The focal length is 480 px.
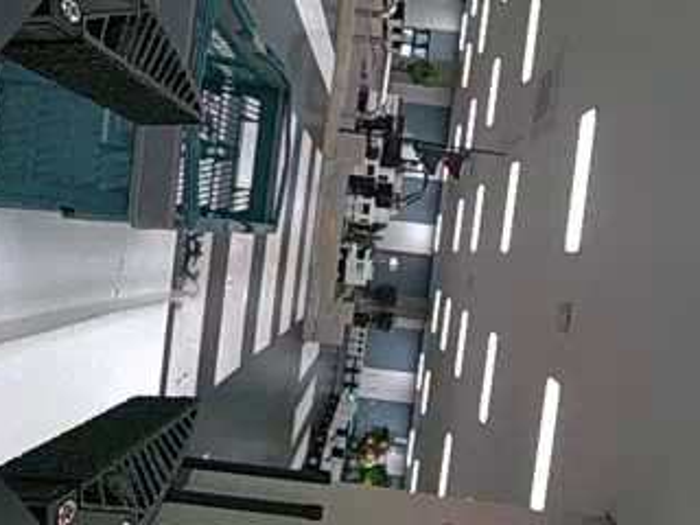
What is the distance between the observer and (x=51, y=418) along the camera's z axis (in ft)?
1.639

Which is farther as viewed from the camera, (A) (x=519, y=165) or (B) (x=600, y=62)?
(A) (x=519, y=165)

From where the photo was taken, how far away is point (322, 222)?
22.976ft

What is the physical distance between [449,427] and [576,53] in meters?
6.765

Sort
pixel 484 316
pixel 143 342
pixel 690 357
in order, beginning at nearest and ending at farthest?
pixel 143 342 < pixel 690 357 < pixel 484 316

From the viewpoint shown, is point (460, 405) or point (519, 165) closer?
point (519, 165)

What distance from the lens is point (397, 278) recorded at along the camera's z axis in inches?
600.10

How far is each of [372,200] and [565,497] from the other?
6.806m

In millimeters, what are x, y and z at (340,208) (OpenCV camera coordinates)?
(-142, -853, 7578)

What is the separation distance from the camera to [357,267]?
9.677m

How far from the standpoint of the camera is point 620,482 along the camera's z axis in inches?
113.48

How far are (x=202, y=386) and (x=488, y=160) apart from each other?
690.9 cm

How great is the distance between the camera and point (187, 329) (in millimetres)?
2714

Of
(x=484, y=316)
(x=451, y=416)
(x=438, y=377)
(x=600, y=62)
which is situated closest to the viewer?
(x=600, y=62)

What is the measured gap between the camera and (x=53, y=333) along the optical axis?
40.6cm

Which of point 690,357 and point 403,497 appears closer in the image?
point 690,357

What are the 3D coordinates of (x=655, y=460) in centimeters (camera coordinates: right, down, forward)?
(171.6, 111.6, 254.3)

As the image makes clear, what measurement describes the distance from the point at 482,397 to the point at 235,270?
4714mm

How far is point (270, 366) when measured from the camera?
4917 millimetres

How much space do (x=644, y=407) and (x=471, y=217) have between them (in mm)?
6952

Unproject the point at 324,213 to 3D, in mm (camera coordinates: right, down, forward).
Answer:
(-354, -721, 6987)

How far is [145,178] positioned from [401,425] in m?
15.683

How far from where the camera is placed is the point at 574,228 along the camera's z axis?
13.472 ft
